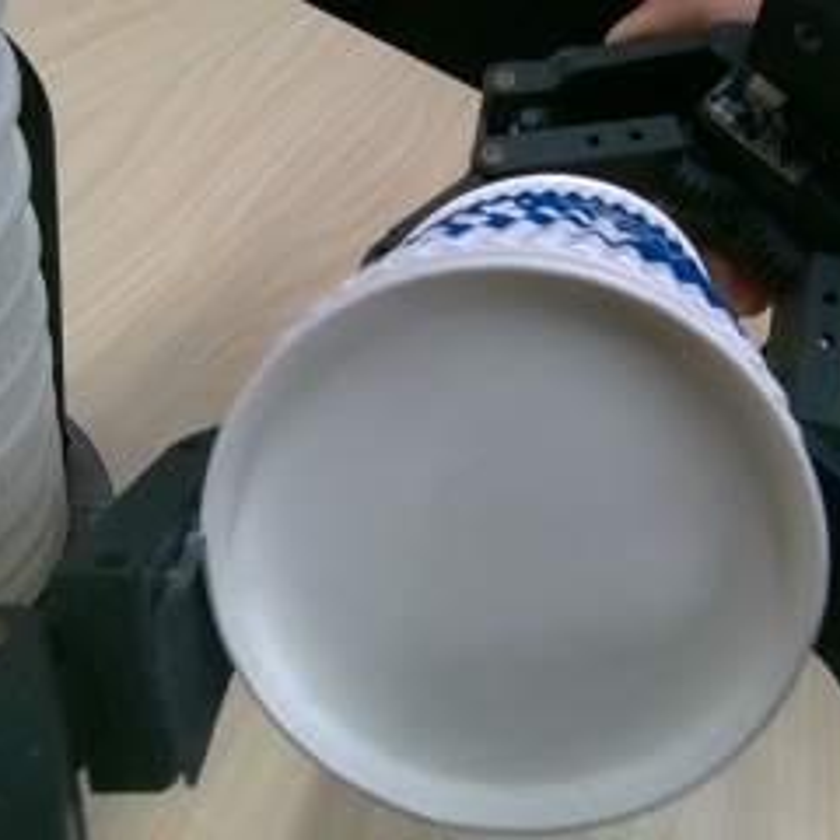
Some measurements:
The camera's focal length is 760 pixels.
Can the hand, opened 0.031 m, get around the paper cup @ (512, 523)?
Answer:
no
